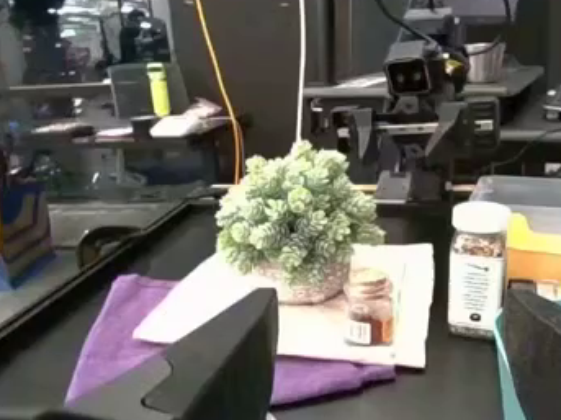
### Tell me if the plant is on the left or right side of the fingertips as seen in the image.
Left

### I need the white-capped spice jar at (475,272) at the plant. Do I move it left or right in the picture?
Left

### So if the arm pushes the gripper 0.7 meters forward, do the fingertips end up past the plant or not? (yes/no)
Yes

